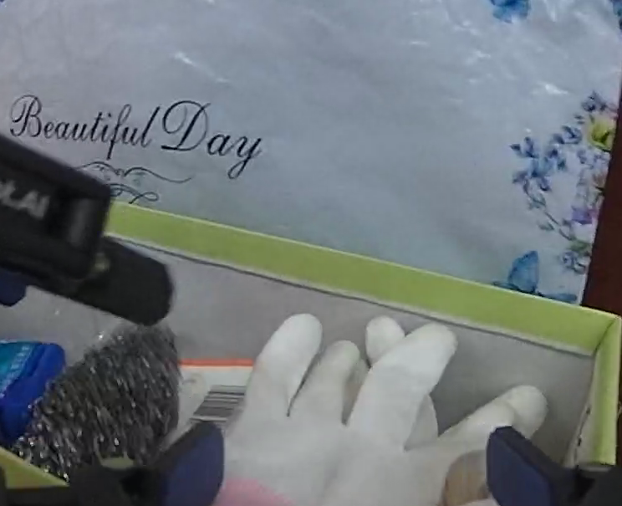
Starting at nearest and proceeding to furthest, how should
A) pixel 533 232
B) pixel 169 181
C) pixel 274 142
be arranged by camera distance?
pixel 533 232, pixel 274 142, pixel 169 181

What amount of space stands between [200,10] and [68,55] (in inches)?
3.45

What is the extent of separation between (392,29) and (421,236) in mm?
91

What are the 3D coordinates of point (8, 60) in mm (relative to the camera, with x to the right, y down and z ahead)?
(-180, -115, 325)

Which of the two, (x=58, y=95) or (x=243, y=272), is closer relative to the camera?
(x=243, y=272)

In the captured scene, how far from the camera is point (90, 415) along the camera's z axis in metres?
0.18

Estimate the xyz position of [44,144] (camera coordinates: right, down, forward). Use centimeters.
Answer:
(-15.6, -6.4, 33.7)

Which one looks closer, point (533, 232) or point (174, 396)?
point (174, 396)

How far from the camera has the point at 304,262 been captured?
0.27 meters

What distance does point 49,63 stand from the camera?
315 mm

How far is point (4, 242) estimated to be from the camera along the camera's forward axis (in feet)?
0.33

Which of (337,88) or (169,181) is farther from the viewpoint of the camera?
(169,181)

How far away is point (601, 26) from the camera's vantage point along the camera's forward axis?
0.21 m

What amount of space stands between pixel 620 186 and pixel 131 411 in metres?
0.21

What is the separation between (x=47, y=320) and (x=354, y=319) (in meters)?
0.16

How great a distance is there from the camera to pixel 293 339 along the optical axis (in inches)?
9.54

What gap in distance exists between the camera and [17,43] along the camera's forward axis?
0.32 meters

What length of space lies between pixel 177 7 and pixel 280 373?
0.18 meters

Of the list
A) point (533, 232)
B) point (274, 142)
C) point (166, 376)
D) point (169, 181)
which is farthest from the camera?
point (169, 181)

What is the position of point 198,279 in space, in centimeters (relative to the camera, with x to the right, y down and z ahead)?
(-5.5, 1.3, 30.1)

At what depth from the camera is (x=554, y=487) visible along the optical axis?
9.4 cm

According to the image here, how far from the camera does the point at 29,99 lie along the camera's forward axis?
329 millimetres

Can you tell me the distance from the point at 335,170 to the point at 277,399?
0.11 m
